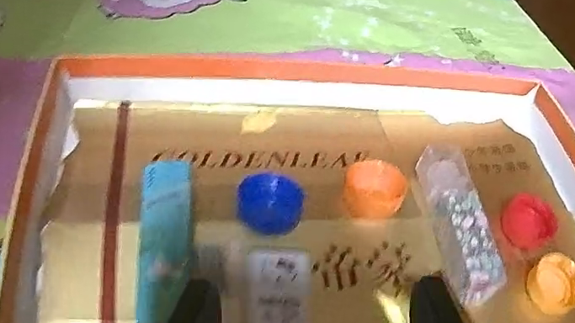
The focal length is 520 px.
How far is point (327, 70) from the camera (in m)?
0.284
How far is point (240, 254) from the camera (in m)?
0.216
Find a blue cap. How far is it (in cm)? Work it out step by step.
Location: (271, 202)
Edge pixels: (236, 204), (303, 204)
Span in pixels = 303 − 236 = 67 px
Real span ≈ 2.9 cm
Depth = focal length × real span / span in pixels = 520 × 2.9 / 67 = 22.5 cm
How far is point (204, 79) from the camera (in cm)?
27.1
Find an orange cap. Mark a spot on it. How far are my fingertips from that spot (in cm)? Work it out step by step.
Where the fingertips would meet: pixel (318, 291), depth ≈ 13.1 cm
Orange cap: pixel (374, 187), depth ≈ 24.5 cm
Ahead = object depth − fingertip depth = 24.5 − 13.1 = 11.4 cm
Right of the fingertips ≈ 2.6 cm
Down from the fingertips ≈ -2.0 cm
Distance = √(ahead² + right² + down²) = √(11.4² + 2.6² + (-2.0)²) = 11.9 cm
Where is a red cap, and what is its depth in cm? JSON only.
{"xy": [528, 221], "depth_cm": 25.3}
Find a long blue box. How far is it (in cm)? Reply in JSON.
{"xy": [166, 225], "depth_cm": 20.3}
